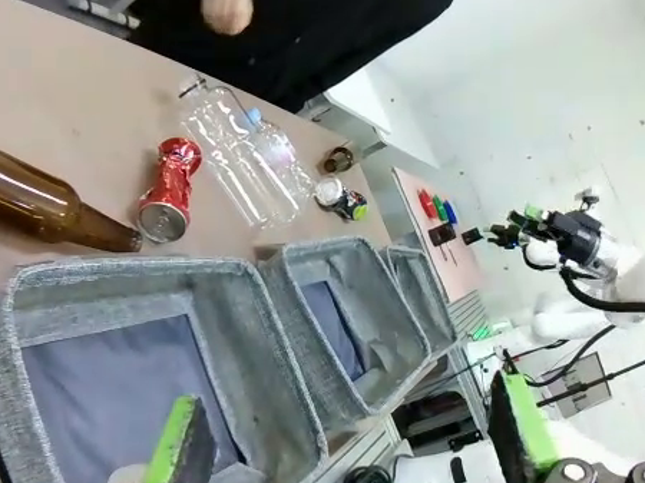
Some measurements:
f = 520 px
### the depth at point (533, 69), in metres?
3.215 metres

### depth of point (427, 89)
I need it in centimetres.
339.7 centimetres

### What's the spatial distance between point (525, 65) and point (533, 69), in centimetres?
6.8 centimetres

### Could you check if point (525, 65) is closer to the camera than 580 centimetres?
Yes

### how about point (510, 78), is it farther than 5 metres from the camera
No

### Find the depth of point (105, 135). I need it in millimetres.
518 millimetres

